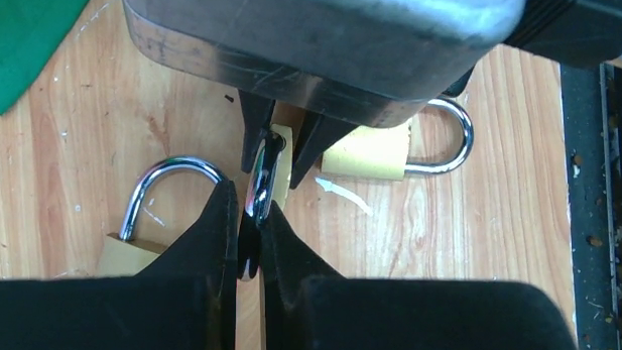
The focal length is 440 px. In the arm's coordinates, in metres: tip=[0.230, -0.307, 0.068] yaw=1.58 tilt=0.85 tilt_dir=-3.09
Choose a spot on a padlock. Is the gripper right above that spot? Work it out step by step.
Padlock: at (129, 254)
Where the gripper would land: (263, 185)
Gap right in the image ≈ -0.059 m
Gap up in the image ≈ -0.031 m
Image right, in the arm's axes = (cos(yaw), sin(yaw)) = (cos(1.58), sin(1.58)) = (-0.009, 1.000)
Image up, in the arm's axes = (-sin(yaw), cos(yaw)) = (-1.000, -0.009)
Move = gap right × image right + gap up × image up = -0.059 × (-0.009, 1.000) + (-0.031) × (-1.000, -0.009) = (0.032, -0.059) m
Target = tip + move = (0.230, -0.307) + (0.032, -0.059) = (0.262, -0.366) m
Length of the move = √(0.032² + (-0.059)²) = 0.067 m
Lined up (within 0.02 m)? 0.067 ≥ 0.02, so no
